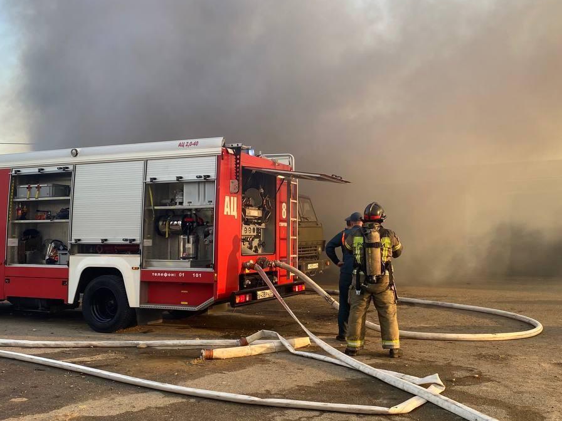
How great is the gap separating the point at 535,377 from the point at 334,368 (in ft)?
5.96

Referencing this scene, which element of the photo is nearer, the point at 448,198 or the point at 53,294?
the point at 53,294

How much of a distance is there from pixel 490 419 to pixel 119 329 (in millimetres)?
5144

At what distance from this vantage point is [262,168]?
731cm

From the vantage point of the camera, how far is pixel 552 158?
47.4ft

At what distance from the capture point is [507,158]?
14.5 m

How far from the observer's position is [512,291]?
12.1 m

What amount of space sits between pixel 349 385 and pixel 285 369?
0.80 m

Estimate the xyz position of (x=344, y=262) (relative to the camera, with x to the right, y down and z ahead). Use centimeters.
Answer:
(79, 64, 637)

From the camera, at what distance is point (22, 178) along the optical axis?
808cm

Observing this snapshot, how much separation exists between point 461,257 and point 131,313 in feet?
38.2

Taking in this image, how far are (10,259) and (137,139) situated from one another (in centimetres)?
947

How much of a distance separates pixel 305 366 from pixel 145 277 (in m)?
2.72

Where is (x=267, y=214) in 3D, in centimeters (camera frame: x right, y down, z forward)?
(-21, 6, 786)

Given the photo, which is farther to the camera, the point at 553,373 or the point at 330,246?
the point at 330,246

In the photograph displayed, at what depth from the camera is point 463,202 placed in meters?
15.5

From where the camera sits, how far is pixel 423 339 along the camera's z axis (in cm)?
630

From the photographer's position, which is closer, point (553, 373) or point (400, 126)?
point (553, 373)

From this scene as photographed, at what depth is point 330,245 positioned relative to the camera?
21.1 ft

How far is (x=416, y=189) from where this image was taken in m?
15.7

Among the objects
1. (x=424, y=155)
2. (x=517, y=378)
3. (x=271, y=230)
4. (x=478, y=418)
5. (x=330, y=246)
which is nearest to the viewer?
(x=478, y=418)

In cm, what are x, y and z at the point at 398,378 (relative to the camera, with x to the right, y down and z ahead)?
(99, 142, 434)

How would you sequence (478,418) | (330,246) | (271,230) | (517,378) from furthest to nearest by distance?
1. (271,230)
2. (330,246)
3. (517,378)
4. (478,418)
